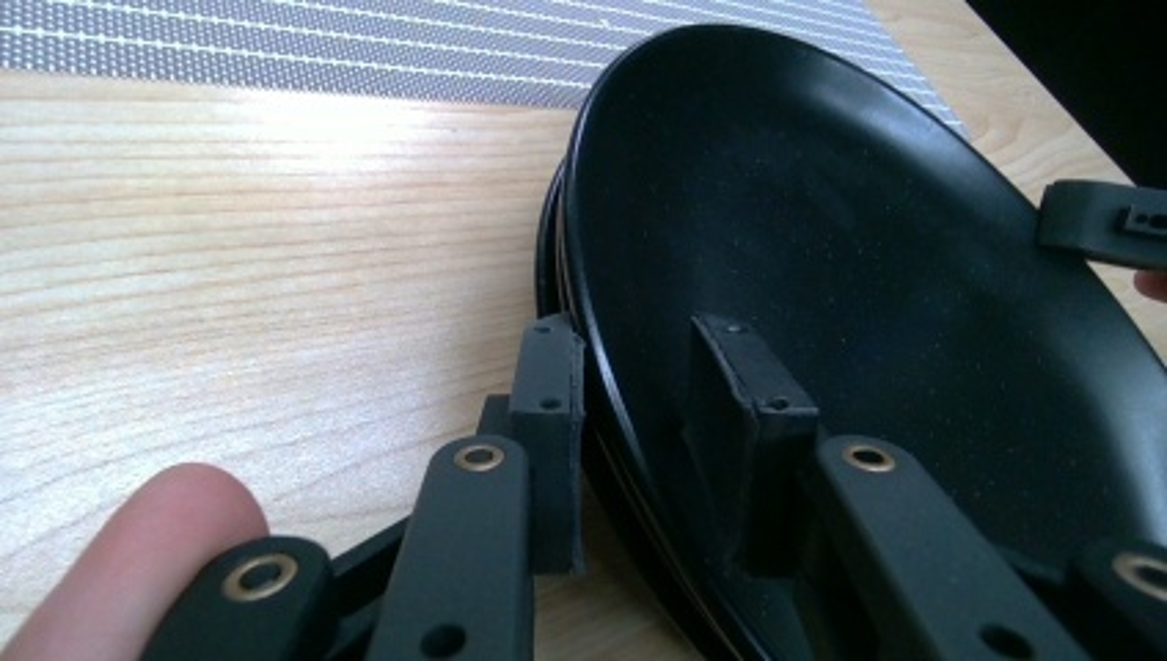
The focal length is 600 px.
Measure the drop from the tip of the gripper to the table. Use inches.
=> 1.7 inches
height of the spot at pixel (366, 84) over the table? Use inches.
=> 0.0 inches
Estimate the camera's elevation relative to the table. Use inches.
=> 5.1 inches
